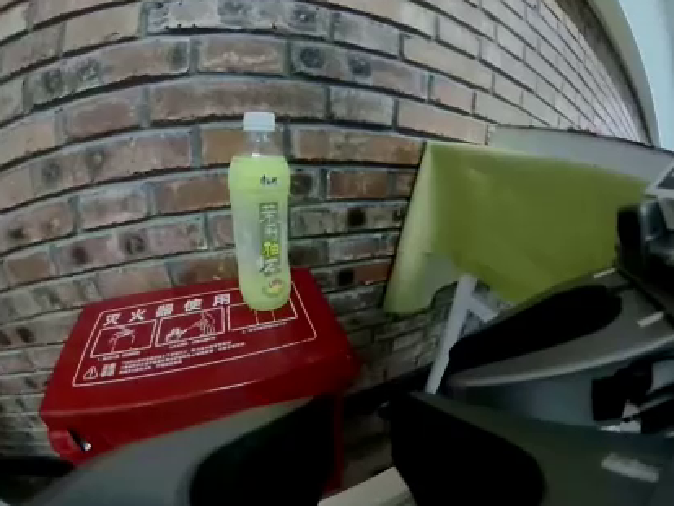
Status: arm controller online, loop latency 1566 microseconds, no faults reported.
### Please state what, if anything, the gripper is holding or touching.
The gripper does not appear to be holding anything.

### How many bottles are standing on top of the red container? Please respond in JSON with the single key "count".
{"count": 1}

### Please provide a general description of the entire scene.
A bottle of yellow-green drink with a white cap stands on a red box printed with white Chinese text and pictograms, in front of a brick wall. To the right, a yellow-green sheet hangs near the wall. Dark and gray parts of the gripper are visible in the foreground.

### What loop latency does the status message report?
1566 microseconds

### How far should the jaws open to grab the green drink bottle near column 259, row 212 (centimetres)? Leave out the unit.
5.9

